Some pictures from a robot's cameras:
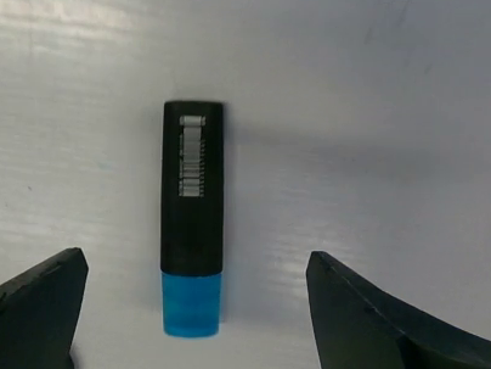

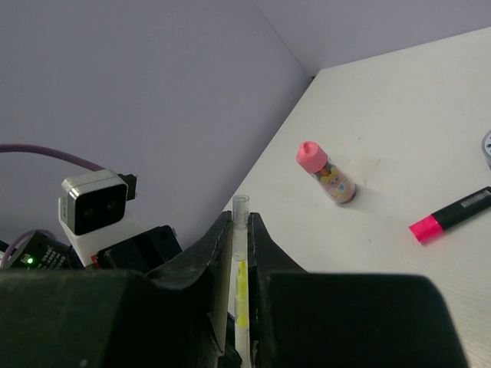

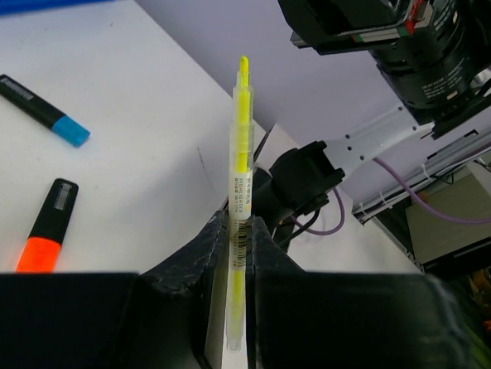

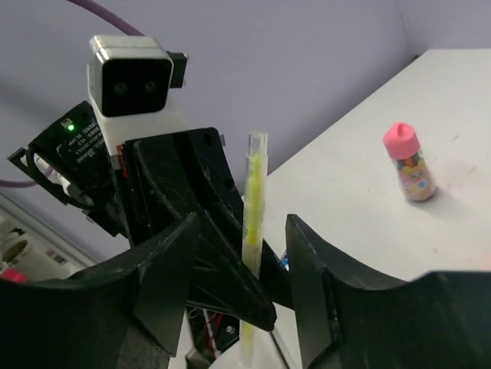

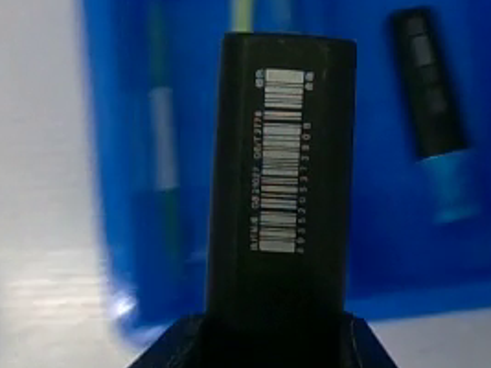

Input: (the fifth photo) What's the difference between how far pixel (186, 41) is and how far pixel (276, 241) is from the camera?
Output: 229 mm
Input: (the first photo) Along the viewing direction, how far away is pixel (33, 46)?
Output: 187 mm
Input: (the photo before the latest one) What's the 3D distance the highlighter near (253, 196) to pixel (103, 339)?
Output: 85 mm
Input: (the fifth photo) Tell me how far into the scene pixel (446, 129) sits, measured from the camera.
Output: 338 mm
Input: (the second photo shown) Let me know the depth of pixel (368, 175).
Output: 519 mm
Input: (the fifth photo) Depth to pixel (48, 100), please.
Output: 364 mm
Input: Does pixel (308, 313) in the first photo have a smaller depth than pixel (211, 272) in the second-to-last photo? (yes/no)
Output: No
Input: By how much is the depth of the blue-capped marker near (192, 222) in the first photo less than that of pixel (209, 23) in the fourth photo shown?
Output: 443 mm
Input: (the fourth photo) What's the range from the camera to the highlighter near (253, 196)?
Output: 136 mm
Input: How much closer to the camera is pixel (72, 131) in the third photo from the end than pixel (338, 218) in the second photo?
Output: 138 mm
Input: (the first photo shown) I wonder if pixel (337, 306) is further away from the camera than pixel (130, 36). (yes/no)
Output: No
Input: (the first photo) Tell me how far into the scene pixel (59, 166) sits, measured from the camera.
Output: 202 mm
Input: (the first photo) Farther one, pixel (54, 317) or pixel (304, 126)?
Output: Pixel (304, 126)
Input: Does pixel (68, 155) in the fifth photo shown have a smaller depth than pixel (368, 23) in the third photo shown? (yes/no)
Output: No
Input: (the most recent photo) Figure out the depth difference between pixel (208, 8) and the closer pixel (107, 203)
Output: 88 mm
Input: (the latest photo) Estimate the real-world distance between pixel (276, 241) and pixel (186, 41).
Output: 245 mm
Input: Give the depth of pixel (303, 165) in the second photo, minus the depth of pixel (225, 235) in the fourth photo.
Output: 303 mm
